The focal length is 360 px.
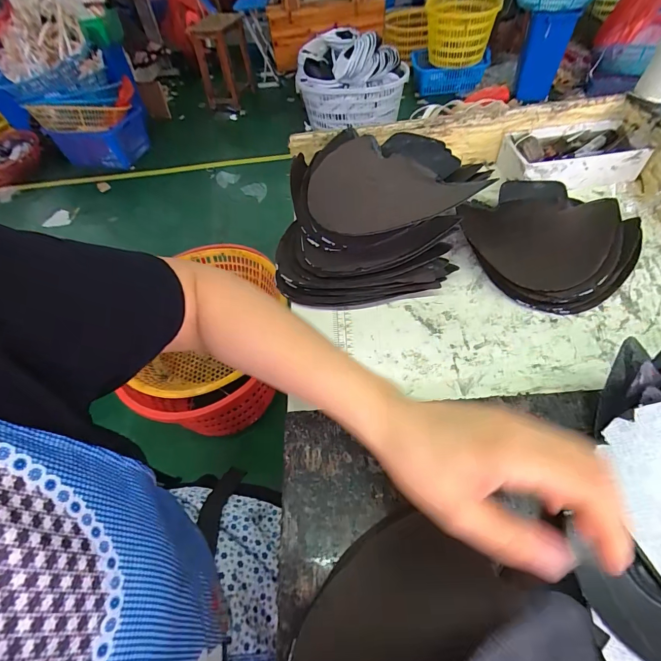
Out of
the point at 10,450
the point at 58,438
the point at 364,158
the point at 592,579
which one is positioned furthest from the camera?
the point at 364,158

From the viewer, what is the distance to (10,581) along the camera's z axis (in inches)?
6.16

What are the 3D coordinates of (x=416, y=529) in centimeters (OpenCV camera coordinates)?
(6.3, 14.5, 26.4)

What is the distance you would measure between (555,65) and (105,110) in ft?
7.562

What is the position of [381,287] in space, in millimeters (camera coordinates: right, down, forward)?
(62, -52, 440)

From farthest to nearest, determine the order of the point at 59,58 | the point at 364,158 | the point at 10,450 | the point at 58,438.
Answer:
the point at 59,58 → the point at 364,158 → the point at 58,438 → the point at 10,450

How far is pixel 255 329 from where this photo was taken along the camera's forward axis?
292mm

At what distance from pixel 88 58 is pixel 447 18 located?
1618mm

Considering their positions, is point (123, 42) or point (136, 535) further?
point (123, 42)

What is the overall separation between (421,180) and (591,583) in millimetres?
393

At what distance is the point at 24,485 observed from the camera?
174 millimetres

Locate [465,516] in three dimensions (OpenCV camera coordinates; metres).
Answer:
(0.078, 0.106, 0.206)

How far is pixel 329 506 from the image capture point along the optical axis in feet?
1.005

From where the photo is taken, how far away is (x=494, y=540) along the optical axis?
0.200m

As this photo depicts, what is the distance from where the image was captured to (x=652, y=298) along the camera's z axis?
0.417m

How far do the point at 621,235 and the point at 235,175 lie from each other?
5.674 feet

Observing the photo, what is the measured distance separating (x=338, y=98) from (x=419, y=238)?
1427mm

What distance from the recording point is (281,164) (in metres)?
1.687

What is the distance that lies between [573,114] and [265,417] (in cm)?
106.7

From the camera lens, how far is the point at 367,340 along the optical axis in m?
0.426

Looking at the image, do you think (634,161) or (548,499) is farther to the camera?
(634,161)

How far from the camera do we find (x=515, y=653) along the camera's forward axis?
0.184 m

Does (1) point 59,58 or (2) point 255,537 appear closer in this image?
(2) point 255,537
